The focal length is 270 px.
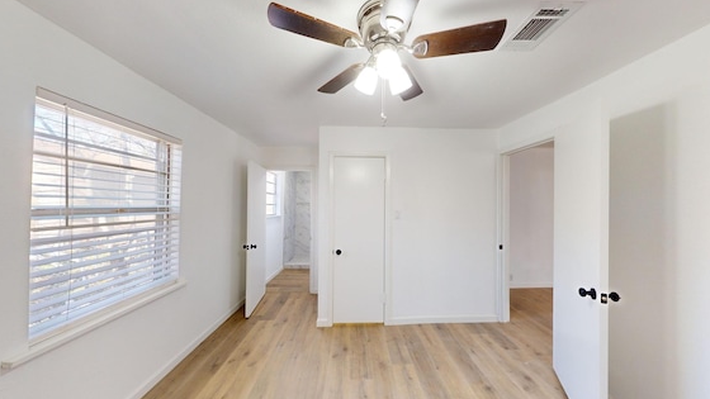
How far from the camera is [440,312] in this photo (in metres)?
3.08

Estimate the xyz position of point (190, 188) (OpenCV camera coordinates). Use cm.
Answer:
(-151, -10, 247)

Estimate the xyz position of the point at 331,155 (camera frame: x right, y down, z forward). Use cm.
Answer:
(-26, -50, 306)

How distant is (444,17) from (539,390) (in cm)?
257

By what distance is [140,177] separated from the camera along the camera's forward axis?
6.35 feet

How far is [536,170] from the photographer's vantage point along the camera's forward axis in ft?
14.4

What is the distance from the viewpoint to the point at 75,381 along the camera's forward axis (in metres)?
1.45

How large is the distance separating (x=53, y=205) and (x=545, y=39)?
8.90 feet

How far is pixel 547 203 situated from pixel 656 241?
10.5 feet

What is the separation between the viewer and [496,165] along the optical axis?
10.3 ft

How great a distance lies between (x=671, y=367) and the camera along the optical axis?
1.44m

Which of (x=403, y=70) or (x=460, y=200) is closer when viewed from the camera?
(x=403, y=70)

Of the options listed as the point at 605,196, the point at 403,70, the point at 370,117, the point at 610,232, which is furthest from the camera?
the point at 370,117

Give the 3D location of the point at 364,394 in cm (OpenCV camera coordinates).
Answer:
(7, 143, 191)

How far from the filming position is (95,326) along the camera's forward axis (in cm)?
154

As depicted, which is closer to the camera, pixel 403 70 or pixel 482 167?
pixel 403 70

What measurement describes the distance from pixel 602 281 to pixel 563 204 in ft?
2.01

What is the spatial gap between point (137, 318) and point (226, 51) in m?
1.89

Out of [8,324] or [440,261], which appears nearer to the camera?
[8,324]

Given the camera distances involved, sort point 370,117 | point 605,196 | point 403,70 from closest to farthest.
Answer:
point 403,70 → point 605,196 → point 370,117

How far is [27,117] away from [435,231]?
319cm

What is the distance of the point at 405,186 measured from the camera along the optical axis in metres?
3.12

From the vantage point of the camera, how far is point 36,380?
4.21ft
